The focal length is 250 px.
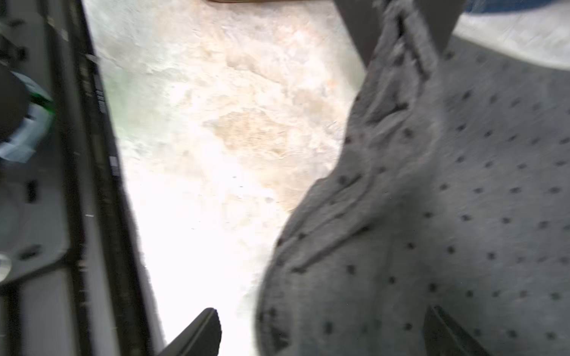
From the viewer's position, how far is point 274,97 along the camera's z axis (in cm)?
19.7

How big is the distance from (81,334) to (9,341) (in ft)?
0.11

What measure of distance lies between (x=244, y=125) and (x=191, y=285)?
0.10 metres

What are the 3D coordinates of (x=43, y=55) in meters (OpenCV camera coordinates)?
(-0.184, -0.088, 0.218)

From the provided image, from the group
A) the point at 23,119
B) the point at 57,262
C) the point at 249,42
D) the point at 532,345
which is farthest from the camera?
the point at 249,42

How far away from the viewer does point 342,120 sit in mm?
186

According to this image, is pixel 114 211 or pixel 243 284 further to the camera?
pixel 114 211

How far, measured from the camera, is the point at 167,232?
6.42 inches

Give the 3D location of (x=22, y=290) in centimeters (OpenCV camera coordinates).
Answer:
(-13.7, 5.6, 15.1)

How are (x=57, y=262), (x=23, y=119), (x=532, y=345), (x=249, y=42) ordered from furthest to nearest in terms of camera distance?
1. (x=249, y=42)
2. (x=23, y=119)
3. (x=57, y=262)
4. (x=532, y=345)

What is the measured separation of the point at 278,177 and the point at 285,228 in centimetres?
4.0

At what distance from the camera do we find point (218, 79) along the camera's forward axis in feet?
0.69

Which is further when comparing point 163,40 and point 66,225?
point 163,40

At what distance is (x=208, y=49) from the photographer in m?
0.22

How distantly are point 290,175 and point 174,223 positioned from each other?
77 millimetres

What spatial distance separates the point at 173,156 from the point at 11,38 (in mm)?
172

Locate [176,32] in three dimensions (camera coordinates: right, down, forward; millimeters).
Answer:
(-93, -118, 233)

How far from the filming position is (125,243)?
0.534 ft

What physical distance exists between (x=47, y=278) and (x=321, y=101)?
0.19 m

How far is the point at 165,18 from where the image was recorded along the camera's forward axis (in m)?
0.24

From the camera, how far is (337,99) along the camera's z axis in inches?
7.62

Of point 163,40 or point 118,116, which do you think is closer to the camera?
point 118,116

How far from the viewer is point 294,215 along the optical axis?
14.3 cm
